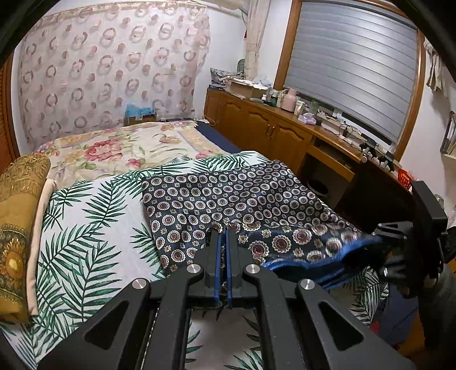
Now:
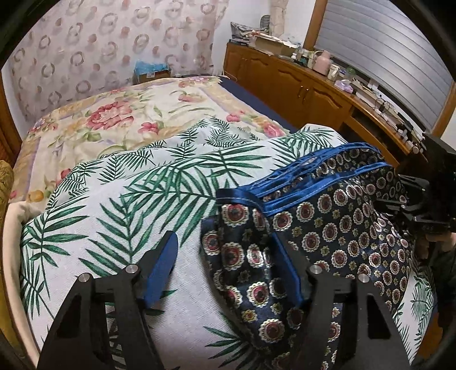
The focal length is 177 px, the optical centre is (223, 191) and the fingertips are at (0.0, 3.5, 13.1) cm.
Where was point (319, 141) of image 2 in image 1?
[235, 159]
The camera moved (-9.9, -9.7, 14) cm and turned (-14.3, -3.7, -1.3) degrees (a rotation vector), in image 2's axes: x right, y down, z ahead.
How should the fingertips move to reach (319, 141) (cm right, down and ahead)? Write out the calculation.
Same point in image 1: (235, 159)
Lens distortion: too large to triangulate
Depth by eye: about 24.8 cm
Right of the camera: about 15.7 cm
Down from the camera: about -8.3 cm
Offset = (right, down, depth) - fingertips = (15.7, -8.3, 24.8) - (0.0, 3.5, 13.1) = (15.7, -11.8, 11.7) cm
Is that point where the fingertips would close? no
